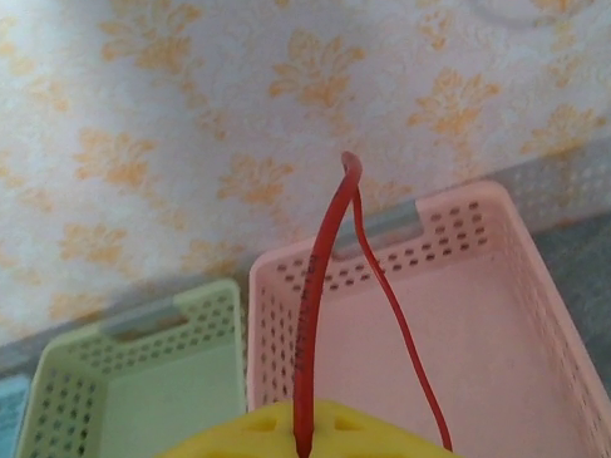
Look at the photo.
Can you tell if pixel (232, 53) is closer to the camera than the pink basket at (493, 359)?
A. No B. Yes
B
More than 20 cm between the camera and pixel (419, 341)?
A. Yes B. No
A
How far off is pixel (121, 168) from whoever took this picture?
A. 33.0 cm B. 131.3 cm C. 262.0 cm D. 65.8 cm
A
